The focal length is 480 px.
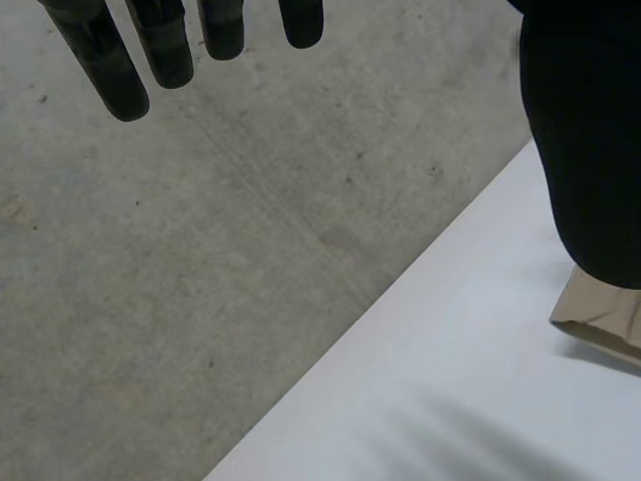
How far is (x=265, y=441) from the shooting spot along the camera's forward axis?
1.860 feet

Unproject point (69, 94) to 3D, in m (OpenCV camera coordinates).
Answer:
(-0.317, -0.185, 0.591)

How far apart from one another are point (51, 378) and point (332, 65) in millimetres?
553

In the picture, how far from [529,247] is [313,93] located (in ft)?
1.204

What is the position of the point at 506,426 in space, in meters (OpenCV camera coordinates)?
(0.117, 0.117, 0.304)

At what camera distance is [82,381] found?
586 mm

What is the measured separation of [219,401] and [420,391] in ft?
1.051

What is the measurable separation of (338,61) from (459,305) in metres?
0.398

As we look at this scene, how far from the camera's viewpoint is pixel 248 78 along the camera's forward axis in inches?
25.57

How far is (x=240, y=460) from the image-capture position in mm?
576

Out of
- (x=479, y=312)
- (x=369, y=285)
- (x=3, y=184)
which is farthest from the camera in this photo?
(x=369, y=285)

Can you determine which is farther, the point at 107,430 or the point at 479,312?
the point at 107,430

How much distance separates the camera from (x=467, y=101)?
0.736m

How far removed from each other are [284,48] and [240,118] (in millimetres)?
122

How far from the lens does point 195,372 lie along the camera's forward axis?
62.1 cm

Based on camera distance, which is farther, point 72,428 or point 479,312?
point 72,428

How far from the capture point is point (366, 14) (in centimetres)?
69.7

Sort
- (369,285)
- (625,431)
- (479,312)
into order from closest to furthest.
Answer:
(625,431) < (479,312) < (369,285)

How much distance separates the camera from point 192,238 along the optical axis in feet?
2.050

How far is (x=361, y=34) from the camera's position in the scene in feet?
2.277

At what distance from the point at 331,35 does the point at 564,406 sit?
574 millimetres

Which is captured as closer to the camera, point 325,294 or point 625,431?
point 625,431

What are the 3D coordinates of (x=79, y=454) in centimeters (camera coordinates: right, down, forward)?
(-29.5, 26.2, 58.4)
